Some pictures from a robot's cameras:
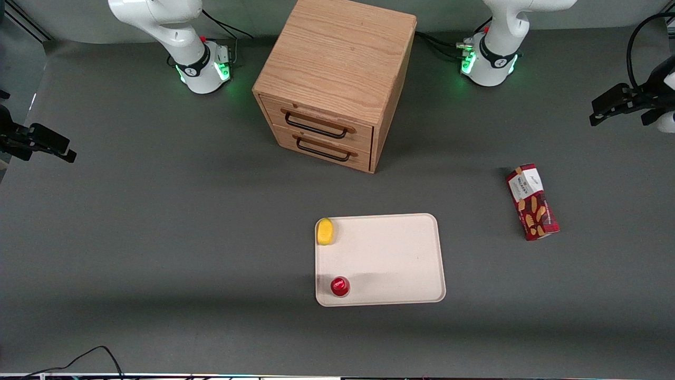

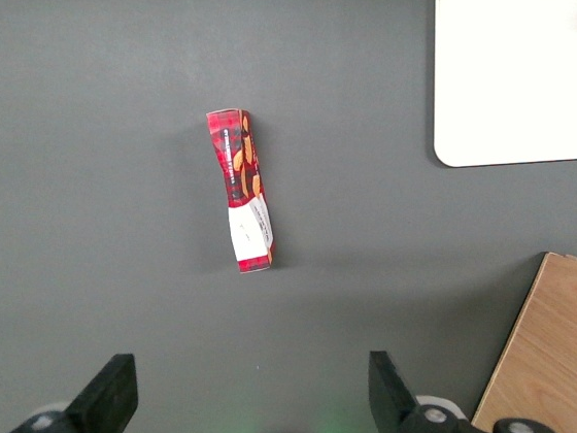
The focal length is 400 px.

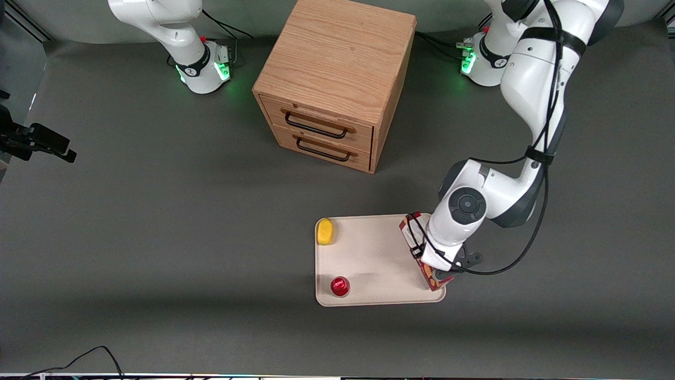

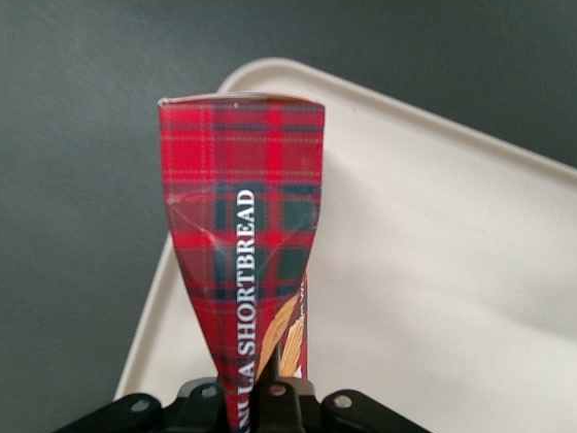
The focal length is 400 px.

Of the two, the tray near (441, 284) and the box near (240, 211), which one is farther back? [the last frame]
tray
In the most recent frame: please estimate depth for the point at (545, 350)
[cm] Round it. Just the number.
24
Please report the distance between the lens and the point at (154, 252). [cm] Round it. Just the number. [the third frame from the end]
63
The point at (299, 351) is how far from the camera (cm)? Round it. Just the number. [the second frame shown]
67
